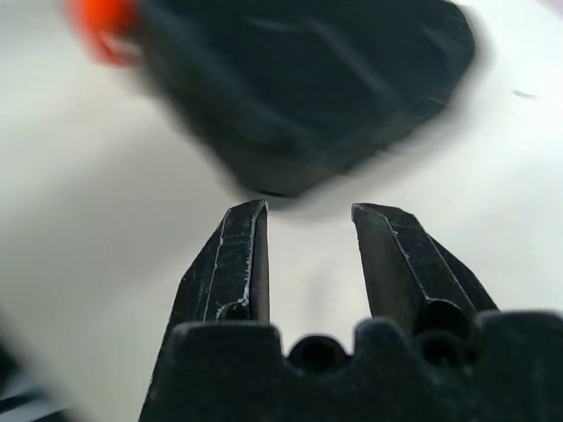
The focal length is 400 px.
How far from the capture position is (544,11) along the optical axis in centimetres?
26.5

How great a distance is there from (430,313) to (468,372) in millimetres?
12

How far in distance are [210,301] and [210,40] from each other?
5.08 inches

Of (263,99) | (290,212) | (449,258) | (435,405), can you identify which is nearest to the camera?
(435,405)

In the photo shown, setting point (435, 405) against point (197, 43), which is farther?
point (197, 43)

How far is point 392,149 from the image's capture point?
21.4cm

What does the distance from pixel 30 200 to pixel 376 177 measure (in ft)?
0.535

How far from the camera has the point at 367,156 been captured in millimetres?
204

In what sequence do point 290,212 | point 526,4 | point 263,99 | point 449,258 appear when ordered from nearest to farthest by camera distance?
point 449,258 < point 263,99 < point 290,212 < point 526,4

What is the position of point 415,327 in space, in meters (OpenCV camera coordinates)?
(0.023, 0.020, 0.067)

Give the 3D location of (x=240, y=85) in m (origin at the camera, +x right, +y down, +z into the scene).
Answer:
(-0.016, -0.050, 0.157)

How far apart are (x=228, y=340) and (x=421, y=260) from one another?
0.124 feet

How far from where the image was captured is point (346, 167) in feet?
0.648

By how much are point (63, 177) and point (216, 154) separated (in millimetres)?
69

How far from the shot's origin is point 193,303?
0.211 ft

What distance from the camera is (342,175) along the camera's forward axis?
0.664ft

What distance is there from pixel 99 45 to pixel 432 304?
0.629 feet

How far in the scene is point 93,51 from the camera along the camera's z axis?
201mm

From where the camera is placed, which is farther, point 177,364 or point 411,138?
point 411,138

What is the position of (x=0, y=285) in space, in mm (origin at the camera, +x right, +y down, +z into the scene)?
(-113, 30, 159)

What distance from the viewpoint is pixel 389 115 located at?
175mm

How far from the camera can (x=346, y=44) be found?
0.174 m

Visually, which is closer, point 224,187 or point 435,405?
point 435,405
